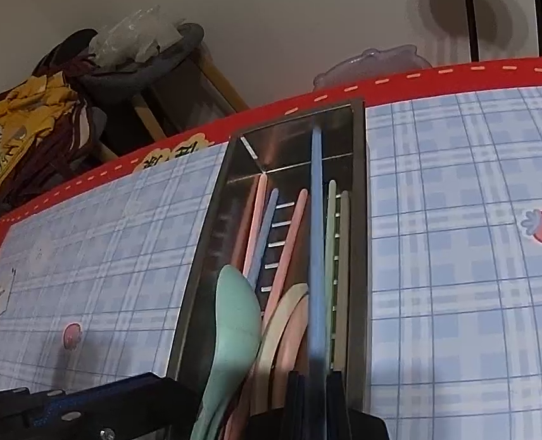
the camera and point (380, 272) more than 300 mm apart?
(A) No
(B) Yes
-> A
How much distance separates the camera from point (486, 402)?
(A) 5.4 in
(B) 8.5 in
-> A
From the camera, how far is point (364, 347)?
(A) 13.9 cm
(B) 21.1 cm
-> A
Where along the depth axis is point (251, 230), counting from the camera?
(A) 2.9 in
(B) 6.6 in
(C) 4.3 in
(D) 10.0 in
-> D
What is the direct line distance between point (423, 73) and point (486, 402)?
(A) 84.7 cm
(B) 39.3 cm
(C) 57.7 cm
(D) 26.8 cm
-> D
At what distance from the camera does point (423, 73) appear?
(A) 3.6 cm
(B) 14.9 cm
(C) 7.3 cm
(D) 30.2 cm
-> D
